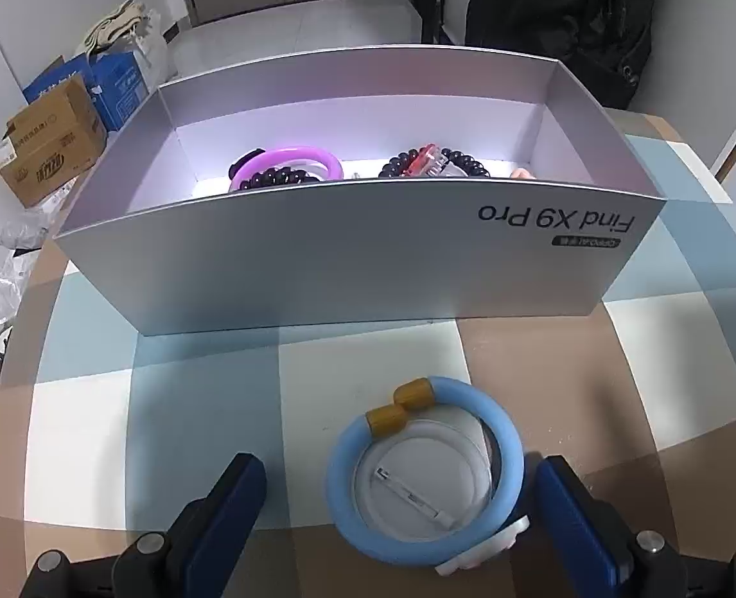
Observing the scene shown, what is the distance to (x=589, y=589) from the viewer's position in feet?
0.187

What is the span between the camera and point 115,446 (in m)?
0.119

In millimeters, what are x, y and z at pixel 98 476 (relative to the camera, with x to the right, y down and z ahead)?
(-104, 61, 113)

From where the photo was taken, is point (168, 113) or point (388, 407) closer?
point (388, 407)

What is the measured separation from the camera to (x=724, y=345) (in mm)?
122

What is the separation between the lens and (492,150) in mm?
182

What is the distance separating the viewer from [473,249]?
108 mm

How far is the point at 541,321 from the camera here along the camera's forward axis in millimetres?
136

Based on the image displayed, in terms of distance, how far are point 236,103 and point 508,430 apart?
0.569ft

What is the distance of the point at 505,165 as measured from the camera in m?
0.184

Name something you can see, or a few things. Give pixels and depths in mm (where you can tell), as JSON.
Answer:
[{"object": "grey box", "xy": [334, 256], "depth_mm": 110}, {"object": "blue bracelet", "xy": [425, 474]}, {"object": "checked desk", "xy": [624, 372], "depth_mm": 122}]

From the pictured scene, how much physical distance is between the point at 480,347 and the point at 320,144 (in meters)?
0.120

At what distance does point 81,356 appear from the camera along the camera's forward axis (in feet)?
0.465

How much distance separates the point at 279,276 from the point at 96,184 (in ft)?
0.261

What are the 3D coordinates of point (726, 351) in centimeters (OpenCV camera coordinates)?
(15.8, 1.6, 12.1)

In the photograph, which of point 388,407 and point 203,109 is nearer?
point 388,407

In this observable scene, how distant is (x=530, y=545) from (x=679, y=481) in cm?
6.3

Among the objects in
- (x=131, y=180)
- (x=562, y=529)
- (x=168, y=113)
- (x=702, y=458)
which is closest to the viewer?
(x=562, y=529)
